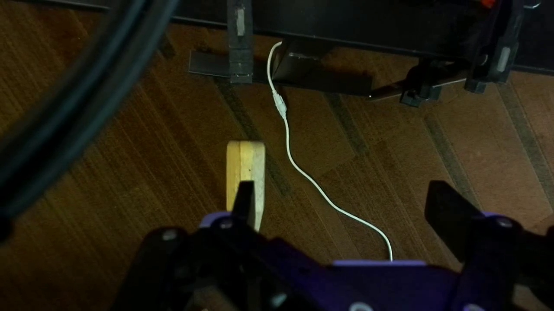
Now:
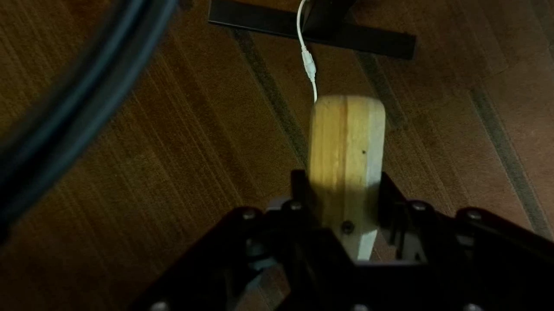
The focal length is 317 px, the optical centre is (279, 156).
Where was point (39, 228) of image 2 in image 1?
[51, 255]
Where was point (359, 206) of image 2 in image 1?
moved
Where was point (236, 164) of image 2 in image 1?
[219, 192]
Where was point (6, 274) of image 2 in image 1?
[26, 295]
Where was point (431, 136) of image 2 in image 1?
[390, 160]
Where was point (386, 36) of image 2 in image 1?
[347, 76]
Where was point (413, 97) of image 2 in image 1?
[373, 127]
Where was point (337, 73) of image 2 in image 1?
[306, 109]
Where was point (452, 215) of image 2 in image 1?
[410, 226]
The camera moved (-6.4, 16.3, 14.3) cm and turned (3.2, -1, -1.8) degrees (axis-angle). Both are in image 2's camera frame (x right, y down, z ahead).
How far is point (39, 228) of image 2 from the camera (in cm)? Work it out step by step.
In image 1: (51, 255)
Lens distortion: small
Without the rotation = (51, 255) rotated by (-3.2, 1, 1.8) degrees = (52, 266)
Shift in y = 266 - 228 = 38 px
Pixels from centre = 266 - 156 = 110 px
Depth = (focal length * move down - pixels from centre * move ahead) / shift = (317 * 16.3 - 110 * 14.3) / 38 = (5167.1 - 1573) / 38 = 3594.1 / 38 = 94.6 cm
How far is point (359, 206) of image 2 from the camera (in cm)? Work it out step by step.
In image 1: it moved, so can't triangulate
Estimated depth ~ 14.3 cm
